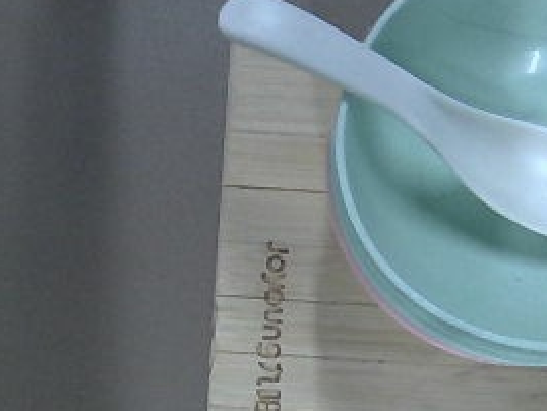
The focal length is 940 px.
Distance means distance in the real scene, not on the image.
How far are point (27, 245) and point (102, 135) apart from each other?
0.183 ft

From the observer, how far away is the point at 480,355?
299mm

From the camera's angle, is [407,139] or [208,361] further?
[208,361]

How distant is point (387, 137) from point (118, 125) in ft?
0.426

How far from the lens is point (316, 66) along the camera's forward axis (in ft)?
0.966

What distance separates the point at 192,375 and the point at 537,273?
14.5cm

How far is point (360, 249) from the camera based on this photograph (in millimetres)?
294

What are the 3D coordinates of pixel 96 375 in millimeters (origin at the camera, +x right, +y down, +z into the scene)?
(-73, 70, 381)

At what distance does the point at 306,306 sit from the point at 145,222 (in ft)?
0.248

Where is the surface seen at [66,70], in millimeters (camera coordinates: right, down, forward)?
(-87, -56, 403)

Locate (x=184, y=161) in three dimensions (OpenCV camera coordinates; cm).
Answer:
(-3.8, -1.8, 39.8)

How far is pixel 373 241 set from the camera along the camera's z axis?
0.981 feet

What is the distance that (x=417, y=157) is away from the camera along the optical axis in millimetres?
331

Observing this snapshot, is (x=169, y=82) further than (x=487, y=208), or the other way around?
(x=169, y=82)

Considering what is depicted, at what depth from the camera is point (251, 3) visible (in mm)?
297

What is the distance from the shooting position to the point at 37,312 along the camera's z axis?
0.385 m

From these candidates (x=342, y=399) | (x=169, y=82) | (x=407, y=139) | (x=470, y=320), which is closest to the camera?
(x=470, y=320)

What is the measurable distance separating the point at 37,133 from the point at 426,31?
0.169 metres

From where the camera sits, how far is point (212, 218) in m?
0.394

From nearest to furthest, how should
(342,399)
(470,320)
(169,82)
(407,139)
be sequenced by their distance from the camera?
(470,320) < (407,139) < (342,399) < (169,82)

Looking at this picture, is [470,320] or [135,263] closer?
[470,320]

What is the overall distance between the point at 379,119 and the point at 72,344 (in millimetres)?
160

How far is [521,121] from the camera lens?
1.069 feet
